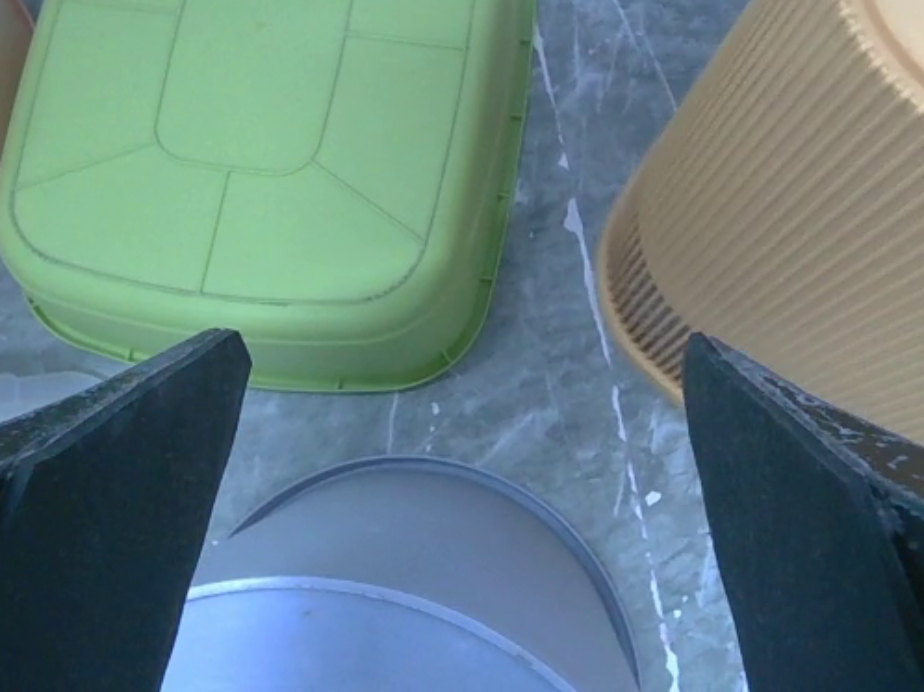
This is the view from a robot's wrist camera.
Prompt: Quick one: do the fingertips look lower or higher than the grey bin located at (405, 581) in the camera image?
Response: The fingertips are higher in the camera image.

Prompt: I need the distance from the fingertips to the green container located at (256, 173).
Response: 27.9 centimeters away.

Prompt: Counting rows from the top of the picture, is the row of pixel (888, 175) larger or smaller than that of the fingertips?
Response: The row number is smaller for pixel (888, 175).

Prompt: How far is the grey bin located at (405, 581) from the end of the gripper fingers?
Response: 7.0 centimeters.

